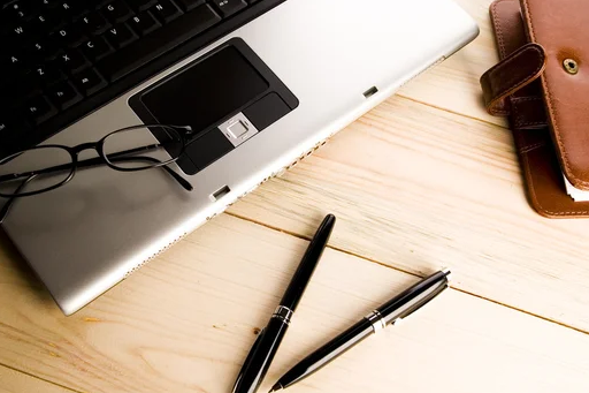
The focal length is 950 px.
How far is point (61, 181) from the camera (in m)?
0.59
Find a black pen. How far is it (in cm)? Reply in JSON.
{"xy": [278, 320], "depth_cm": 58.9}
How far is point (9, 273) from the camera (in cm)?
59.4
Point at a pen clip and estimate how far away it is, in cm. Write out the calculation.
Pixel: (422, 301)
Edges: (392, 324), (448, 281)
Size in the image = √((448 − 392)² + (324 − 281)²) = 71 px
True size ≈ 4.5 cm
Depth = focal length × true size ÷ size in the image = 950 × 4.5 ÷ 71 = 60.2 cm
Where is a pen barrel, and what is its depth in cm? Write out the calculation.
Pixel: (307, 264)
Edges: (287, 307), (333, 214)
Size in the image = √((333 − 287)² + (307 − 214)²) = 104 px
True size ≈ 6.6 cm
Depth = focal length × true size ÷ size in the image = 950 × 6.6 ÷ 104 = 60.3 cm
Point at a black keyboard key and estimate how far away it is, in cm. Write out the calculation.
Pixel: (161, 38)
Edges: (101, 73), (214, 12)
Size in the image = √((214 − 101)² + (73 − 12)²) = 128 px
True size ≈ 8.5 cm
Depth = focal length × true size ÷ size in the image = 950 × 8.5 ÷ 128 = 63.1 cm
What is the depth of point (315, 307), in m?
0.61
